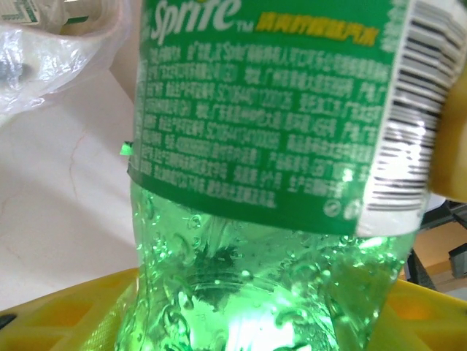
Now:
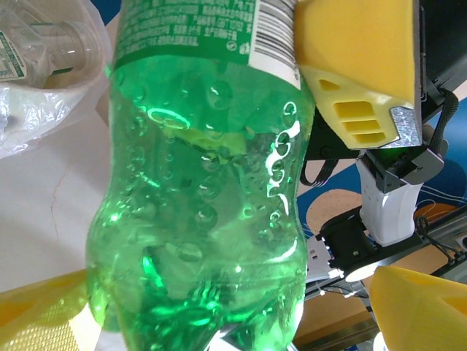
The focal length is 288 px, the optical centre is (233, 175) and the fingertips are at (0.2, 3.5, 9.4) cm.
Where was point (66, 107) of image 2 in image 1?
[83, 57]
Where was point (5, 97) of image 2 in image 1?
[18, 41]
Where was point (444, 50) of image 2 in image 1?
out of view
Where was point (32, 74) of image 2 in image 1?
[46, 21]
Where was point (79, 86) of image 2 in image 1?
[96, 35]
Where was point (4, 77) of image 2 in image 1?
[17, 22]
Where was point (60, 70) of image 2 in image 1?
[75, 19]
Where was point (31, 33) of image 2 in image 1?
out of view
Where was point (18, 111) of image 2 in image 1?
[32, 58]
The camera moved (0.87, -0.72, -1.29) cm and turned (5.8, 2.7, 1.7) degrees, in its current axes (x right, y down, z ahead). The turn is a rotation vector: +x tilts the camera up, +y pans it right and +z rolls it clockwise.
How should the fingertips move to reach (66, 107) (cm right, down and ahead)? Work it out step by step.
Same point in image 1: (83, 57)
Lens distortion: small
Corrected for the turn = (83, 57) rotated by (-5.8, -2.7, -1.7) degrees = (68, 92)
Shift in y = 92 - 107 = -15 px
Pixels from centre = 92 - 175 = -83 px
Depth = (focal length * move down - pixels from centre * move ahead) / shift = (288 * (-0.72) - (-83) * (-1.29)) / (-15) = (-207.36 - 107.07) / (-15) = -314.43 / (-15) = 21.0 cm
Right of the camera ≈ -12.4 cm
Down from the camera ≈ -5.0 cm
Offset = (right, down, depth) - fingertips = (-12.4, -5.0, 21.0) - (0.2, 3.5, 9.4) = (-12.6, -8.5, 11.6) cm
If I closed now, would that point be between the fingertips? no
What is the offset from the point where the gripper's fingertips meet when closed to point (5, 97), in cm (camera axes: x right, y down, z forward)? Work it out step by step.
Same point in image 1: (18, 41)
Lens distortion: small
Corrected for the turn = (18, 41) rotated by (-5.8, -2.7, -1.7) degrees = (2, 77)
Shift in y = 77 - 97 = -20 px
Pixels from centre = 77 - 175 = -98 px
Depth = (focal length * move down - pixels from centre * move ahead) / shift = (288 * (-0.72) - (-98) * (-1.29)) / (-20) = (-207.36 - 126.42) / (-20) = -333.78 / (-20) = 16.7 cm
Right of the camera ≈ -13.5 cm
Down from the camera ≈ -4.5 cm
Offset = (right, down, depth) - fingertips = (-13.5, -4.5, 16.7) - (0.2, 3.5, 9.4) = (-13.7, -8.0, 7.3) cm
If I closed now, would that point be between the fingertips? no
